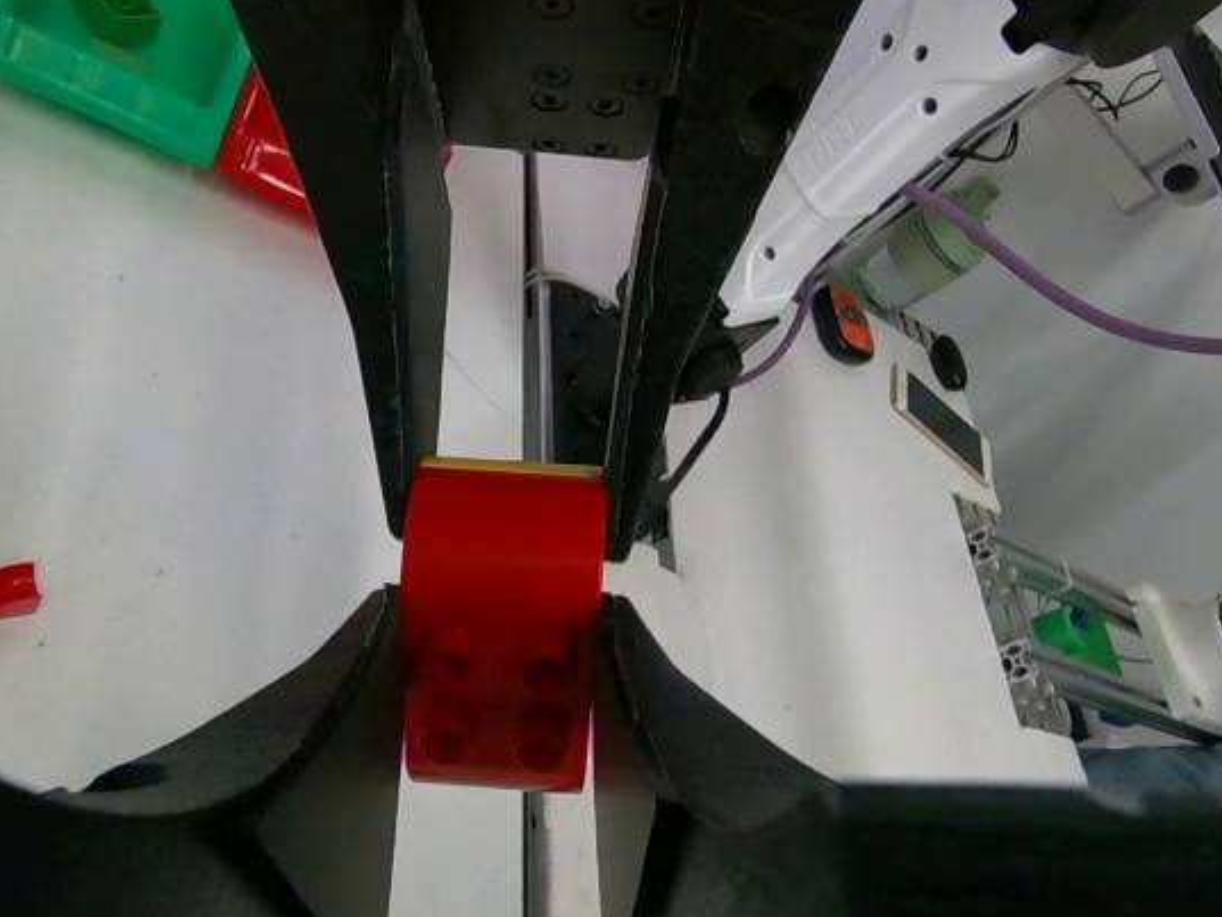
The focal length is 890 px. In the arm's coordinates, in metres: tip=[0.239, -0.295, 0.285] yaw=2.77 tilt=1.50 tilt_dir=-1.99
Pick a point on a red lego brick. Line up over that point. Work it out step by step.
Red lego brick: pixel (504, 535)
Where the gripper would land: (141, 886)
Gap right in the image ≈ -0.008 m (measured in the arm's xy plane; from this camera angle, the point appears right of the landing spot)
Gap up in the image ≈ 0.005 m
Image right, in the arm's axes = (cos(yaw), sin(yaw)) = (cos(2.77), sin(2.77)) = (-0.932, 0.363)
Image up, in the arm's axes = (-sin(yaw), cos(yaw)) = (-0.363, -0.932)
Move = gap right · image right + gap up · image up = -0.008 · (-0.932, 0.363) + 0.005 · (-0.363, -0.932) = (0.006, -0.008) m
Goal = tip + move = (0.239, -0.295) + (0.006, -0.008) = (0.245, -0.303) m
Distance to move = √(0.006² + (-0.008)²) = 0.010 m
Lined up to begin with (within 0.02 m)? 0.010 < 0.02, so yes
